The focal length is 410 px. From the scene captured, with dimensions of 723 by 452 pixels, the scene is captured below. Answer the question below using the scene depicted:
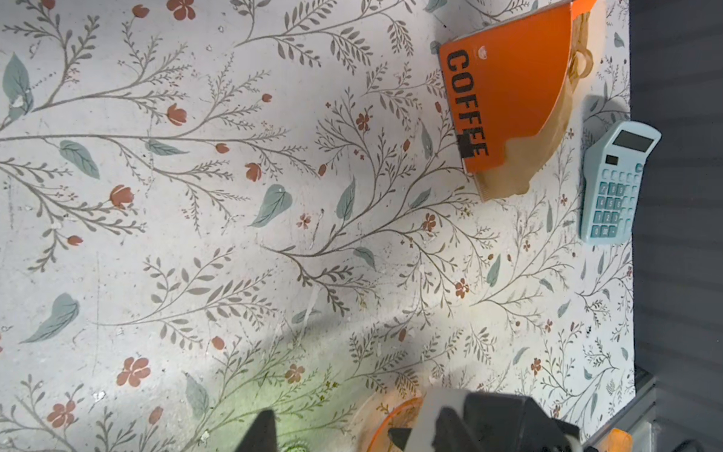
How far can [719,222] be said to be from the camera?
0.59m

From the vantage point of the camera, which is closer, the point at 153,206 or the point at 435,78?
the point at 153,206

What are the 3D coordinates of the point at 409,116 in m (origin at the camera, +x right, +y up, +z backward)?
(0.040, 0.088, -0.343)

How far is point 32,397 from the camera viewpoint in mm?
209

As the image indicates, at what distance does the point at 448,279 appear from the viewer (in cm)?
38.6

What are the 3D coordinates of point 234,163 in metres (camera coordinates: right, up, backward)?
(-0.082, 0.038, -0.259)

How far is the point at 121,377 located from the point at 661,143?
2.446ft

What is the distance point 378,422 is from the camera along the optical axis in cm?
34.8

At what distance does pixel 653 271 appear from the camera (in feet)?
2.20

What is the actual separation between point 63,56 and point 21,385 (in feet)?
0.52

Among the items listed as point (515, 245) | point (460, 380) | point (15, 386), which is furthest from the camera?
point (515, 245)

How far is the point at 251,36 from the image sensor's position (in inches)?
10.15

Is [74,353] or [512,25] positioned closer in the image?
[74,353]

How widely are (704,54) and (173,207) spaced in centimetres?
71.4

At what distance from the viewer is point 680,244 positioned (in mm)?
634

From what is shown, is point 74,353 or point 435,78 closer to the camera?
point 74,353

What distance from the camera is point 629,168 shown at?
534mm

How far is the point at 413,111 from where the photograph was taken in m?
0.34

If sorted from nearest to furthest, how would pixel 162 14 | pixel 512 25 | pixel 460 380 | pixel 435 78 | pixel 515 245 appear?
pixel 162 14, pixel 512 25, pixel 435 78, pixel 460 380, pixel 515 245

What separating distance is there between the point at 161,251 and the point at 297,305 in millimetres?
99

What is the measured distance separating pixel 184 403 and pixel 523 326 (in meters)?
0.35

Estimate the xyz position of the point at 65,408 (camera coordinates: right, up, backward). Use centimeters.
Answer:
(-15.7, -9.0, -21.8)

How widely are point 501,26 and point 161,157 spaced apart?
0.26 m
